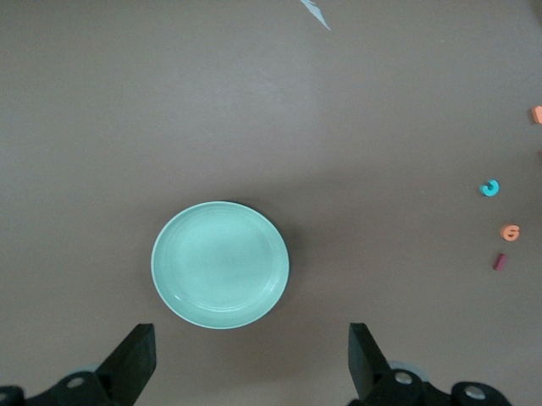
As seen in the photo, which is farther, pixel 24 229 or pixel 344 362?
pixel 344 362

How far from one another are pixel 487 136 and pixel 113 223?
0.565 meters

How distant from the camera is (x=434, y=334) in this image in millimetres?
548

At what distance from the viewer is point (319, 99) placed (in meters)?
0.458

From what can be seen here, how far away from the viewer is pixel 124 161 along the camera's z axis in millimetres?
458

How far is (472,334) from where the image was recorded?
0.553 meters

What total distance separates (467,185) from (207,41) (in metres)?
0.433

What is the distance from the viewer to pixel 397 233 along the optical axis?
0.506 m

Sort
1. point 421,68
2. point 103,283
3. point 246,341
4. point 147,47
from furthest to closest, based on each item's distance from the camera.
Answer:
point 246,341 → point 103,283 → point 421,68 → point 147,47

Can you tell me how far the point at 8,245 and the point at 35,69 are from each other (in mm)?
251

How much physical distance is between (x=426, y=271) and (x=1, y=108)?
25.87 inches

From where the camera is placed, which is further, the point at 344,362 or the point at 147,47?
the point at 344,362

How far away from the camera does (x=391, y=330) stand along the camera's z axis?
0.541 meters

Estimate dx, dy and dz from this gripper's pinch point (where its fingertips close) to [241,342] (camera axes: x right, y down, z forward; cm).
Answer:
(-4.1, 15.6, 36.3)

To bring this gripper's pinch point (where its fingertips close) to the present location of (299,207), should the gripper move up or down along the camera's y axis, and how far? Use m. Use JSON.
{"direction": "up", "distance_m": 0.061}

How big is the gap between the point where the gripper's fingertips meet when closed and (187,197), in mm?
339

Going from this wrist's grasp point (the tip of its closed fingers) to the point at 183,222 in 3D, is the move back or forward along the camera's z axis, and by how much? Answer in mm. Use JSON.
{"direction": "forward", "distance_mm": 307}

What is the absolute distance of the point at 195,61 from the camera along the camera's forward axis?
0.437m

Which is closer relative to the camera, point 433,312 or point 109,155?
point 109,155

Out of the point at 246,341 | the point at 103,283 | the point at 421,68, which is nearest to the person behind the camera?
the point at 421,68

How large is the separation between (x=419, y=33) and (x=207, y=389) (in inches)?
24.92

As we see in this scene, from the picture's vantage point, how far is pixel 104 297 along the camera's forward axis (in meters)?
0.497

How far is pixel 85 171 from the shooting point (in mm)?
457

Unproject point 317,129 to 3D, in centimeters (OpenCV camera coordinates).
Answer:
(6.2, -10.9, 46.6)

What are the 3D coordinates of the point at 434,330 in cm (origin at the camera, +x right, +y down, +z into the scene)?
(26.9, 20.8, 54.6)

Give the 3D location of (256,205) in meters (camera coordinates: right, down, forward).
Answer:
(-0.026, -0.002, 0.483)

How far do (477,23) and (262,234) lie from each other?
1.383 feet
